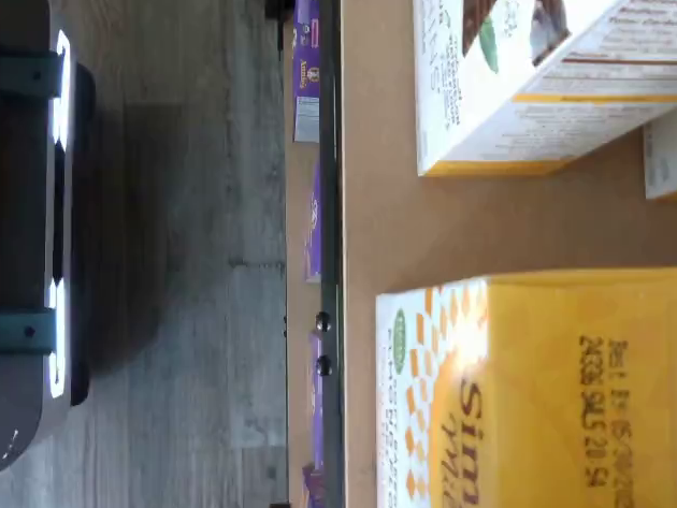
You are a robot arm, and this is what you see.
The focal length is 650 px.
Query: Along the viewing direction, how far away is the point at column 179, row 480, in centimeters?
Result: Depth: 94.3 cm.
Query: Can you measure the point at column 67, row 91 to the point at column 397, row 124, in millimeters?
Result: Looks like 520 mm.
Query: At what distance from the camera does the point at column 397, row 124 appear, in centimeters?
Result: That's 26.0 cm.
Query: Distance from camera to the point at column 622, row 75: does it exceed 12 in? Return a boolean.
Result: false
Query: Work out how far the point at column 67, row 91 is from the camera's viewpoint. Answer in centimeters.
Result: That's 67.0 cm.
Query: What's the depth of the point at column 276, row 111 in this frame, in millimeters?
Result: 1015 mm or so.
